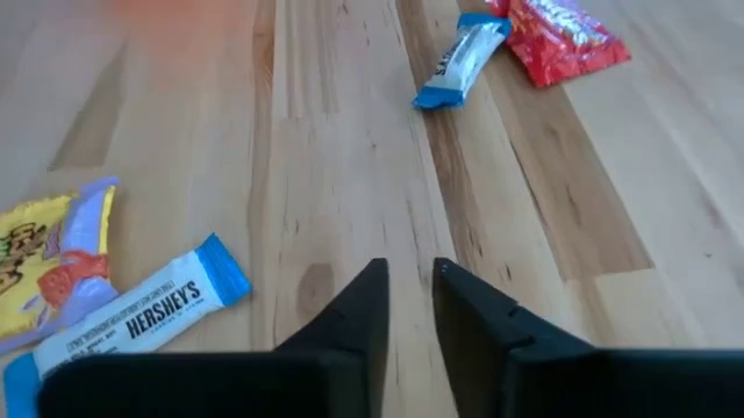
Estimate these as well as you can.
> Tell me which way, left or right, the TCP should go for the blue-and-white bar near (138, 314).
left
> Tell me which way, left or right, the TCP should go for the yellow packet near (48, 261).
left
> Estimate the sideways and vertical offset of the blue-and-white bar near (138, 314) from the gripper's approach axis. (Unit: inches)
left by 4.4 inches; down by 1.6 inches
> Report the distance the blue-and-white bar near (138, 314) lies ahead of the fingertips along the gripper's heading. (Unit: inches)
~1.4 inches
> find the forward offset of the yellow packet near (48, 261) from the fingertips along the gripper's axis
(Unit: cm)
~4.5 centimetres
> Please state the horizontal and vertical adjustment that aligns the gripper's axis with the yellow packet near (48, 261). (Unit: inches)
left by 6.0 inches; down by 0.8 inches
